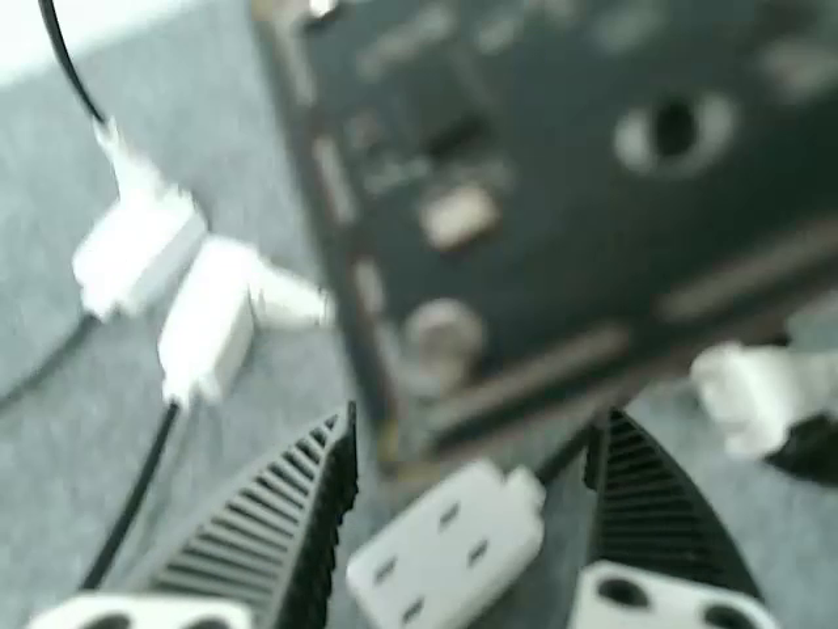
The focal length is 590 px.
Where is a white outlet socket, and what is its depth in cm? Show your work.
Location: (444, 548)
Opposite edges: (414, 503), (494, 600)
Size in pixels = sqrt((494 - 414)^2 + (600 - 503)^2) = 126 px
Real size ≈ 3.2 cm
Depth = focal length * real size / size in pixels = 590 * 3.2 / 126 = 15.0 cm
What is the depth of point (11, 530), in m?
0.20
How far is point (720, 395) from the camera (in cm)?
14.1
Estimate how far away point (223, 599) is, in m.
0.07
